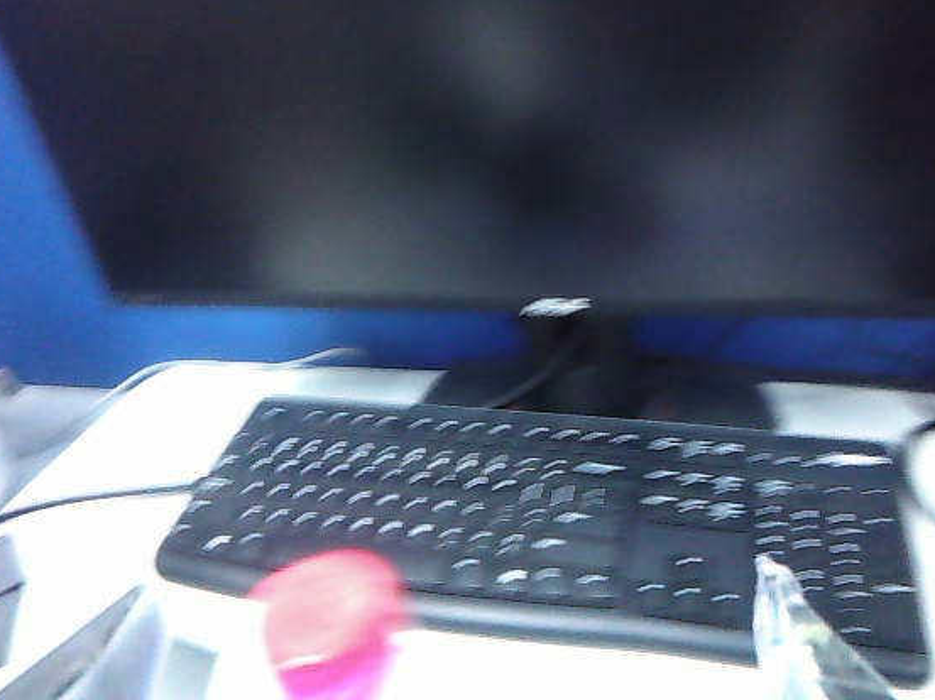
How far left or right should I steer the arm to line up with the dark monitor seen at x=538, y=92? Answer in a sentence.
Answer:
Seen from the wrist camera, the dark monitor seen at x=538, y=92 is offset from the fingertips by 0.3 inches to the right.
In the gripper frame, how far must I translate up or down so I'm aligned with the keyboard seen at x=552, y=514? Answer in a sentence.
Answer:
In gripper coordinates, the vertical correction needed to align with the keyboard seen at x=552, y=514 is 10.7 inches down.
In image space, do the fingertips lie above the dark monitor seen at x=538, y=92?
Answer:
No.
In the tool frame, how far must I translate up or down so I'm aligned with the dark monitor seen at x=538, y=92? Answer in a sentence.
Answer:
The gripper's vertical error to the dark monitor seen at x=538, y=92, expressed in its own frame, is 1.4 inches down.
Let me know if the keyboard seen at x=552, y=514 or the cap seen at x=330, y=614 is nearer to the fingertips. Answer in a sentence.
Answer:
Measured against the keyboard seen at x=552, y=514 and the cap seen at x=330, y=614, the gripper tips sit closer to the cap.
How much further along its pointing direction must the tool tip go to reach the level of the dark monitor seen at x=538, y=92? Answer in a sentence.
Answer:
The forward distance from the fingertips along the approach axis to the dark monitor seen at x=538, y=92 is 12.7 inches.
